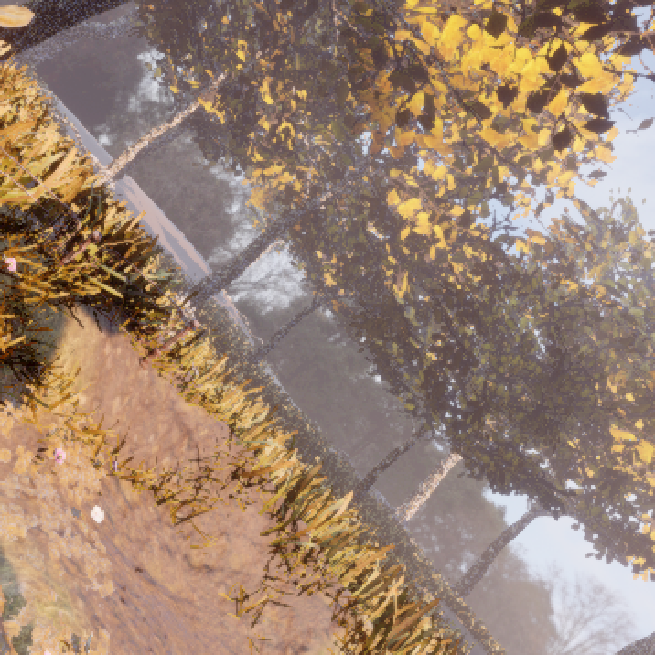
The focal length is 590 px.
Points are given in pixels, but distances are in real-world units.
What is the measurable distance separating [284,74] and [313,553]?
34191 mm

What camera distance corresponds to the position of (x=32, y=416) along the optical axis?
20.8ft

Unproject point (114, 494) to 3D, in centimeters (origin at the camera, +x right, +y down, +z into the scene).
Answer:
(-273, 208, 746)

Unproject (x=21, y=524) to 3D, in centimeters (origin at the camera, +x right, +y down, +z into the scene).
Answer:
(-276, 174, 521)

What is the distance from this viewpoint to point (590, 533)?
5425cm

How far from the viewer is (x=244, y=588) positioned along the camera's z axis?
859 centimetres

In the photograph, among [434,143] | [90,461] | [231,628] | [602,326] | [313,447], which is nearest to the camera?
[90,461]

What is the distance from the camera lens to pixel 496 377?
101 feet

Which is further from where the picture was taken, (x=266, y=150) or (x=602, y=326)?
(x=602, y=326)

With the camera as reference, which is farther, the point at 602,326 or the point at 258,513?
the point at 602,326

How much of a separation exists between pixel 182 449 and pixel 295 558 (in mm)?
2506

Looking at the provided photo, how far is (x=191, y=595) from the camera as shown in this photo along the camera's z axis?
8.03 metres

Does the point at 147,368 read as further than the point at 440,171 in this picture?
No

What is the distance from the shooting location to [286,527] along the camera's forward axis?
9898 mm

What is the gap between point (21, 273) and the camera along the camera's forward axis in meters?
6.36

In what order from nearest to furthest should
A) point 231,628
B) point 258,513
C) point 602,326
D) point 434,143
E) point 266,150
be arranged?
point 231,628, point 258,513, point 434,143, point 266,150, point 602,326

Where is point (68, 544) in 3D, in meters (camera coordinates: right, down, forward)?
(-2.47, 2.02, 5.59)

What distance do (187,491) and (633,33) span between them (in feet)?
53.0

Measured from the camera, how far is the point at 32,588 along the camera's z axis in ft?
15.8

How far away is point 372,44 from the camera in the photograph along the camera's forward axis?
72.7ft

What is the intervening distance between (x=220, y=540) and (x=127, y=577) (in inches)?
97.3

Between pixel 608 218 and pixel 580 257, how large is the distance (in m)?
4.71

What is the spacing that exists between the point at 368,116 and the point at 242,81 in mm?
12224
